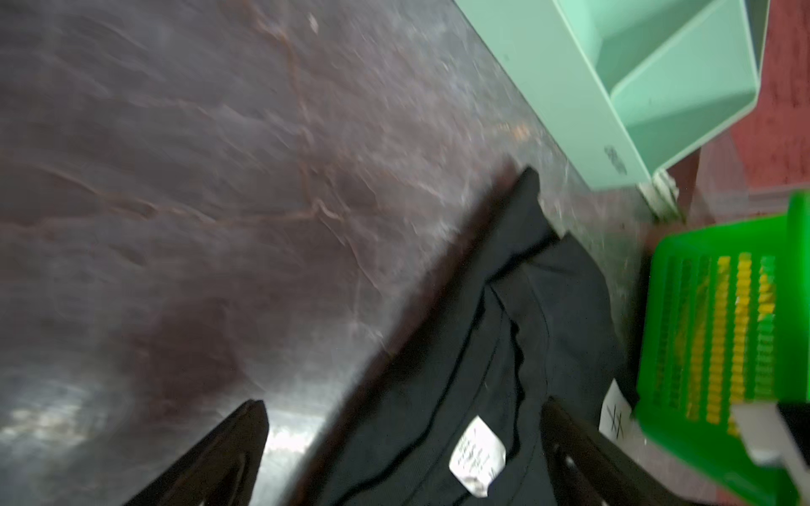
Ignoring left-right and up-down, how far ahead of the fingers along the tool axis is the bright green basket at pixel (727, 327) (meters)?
0.13 meters.
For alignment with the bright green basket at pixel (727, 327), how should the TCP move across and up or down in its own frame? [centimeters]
28 centimeters right, 8 centimeters down.
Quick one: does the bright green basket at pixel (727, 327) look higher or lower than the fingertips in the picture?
Higher.
